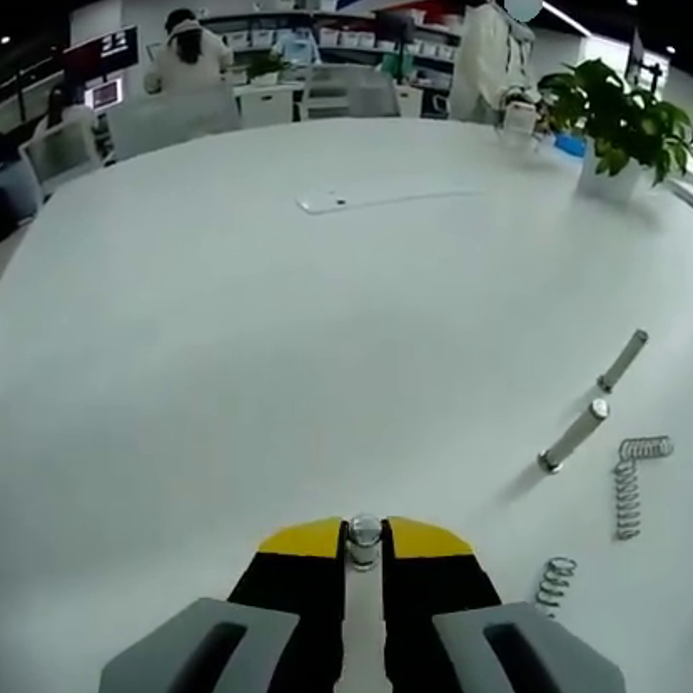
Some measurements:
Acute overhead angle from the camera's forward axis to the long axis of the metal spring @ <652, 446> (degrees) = 85
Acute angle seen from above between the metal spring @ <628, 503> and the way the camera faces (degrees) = 15
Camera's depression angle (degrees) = 46
